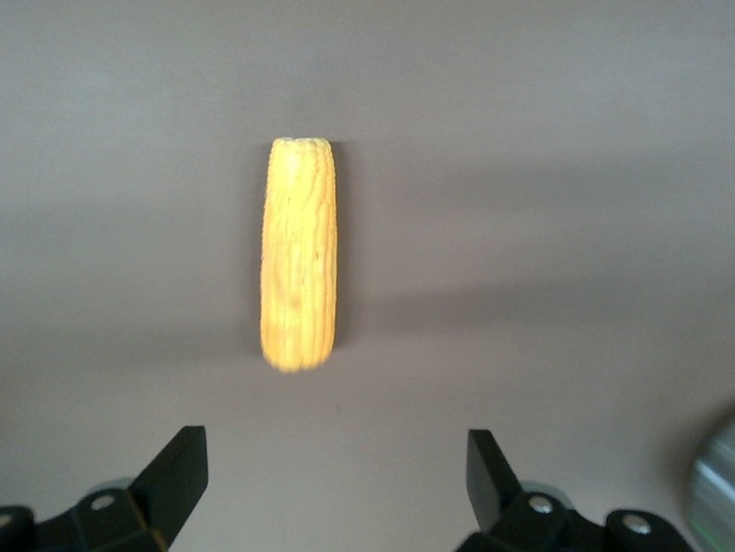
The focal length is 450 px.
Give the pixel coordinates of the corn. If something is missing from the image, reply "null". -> (300, 270)
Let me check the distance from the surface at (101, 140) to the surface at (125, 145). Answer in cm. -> 1.6
